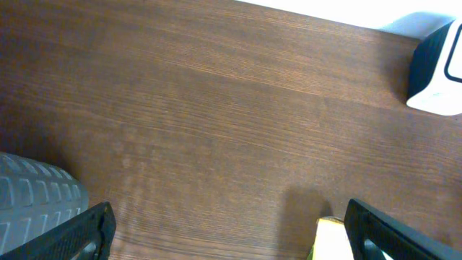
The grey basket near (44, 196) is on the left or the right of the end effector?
Left
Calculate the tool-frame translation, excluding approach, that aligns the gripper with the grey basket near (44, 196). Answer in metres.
Left by 0.181 m and down by 0.084 m
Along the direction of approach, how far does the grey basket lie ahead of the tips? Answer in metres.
Roughly 0.103 m
